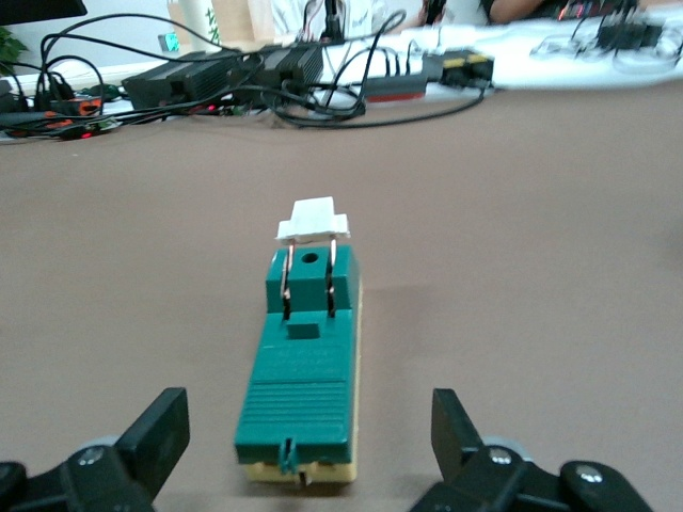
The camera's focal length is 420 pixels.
What's farther from the viewpoint: the surface at <70, 104> or the surface at <457, 88>?
The surface at <70, 104>
Tell me how far into the scene the surface at <254, 496> sits, measured from the camera.
162 mm
the depth at the surface at <175, 172>?
456 mm
